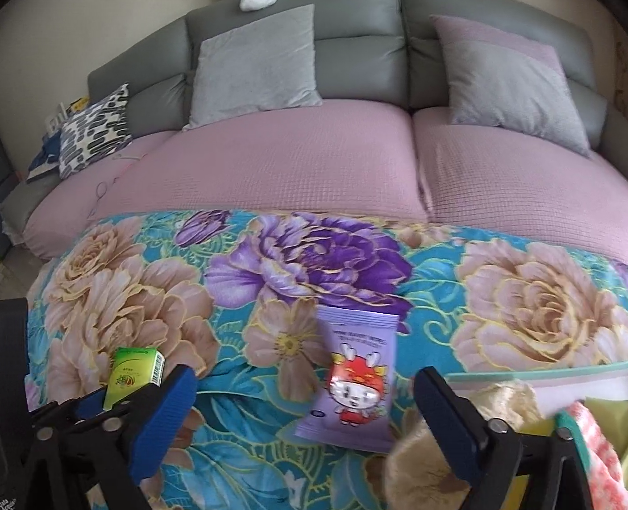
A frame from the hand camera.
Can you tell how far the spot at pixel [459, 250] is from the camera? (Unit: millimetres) 251 millimetres
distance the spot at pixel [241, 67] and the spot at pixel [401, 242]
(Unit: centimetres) 68.5 centimetres
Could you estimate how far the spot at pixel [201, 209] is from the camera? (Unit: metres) 0.376 metres
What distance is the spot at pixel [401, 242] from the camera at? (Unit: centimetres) 26.7 centimetres
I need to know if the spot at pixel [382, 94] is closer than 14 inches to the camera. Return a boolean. false
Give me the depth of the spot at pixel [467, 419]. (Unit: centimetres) 6.7 centimetres
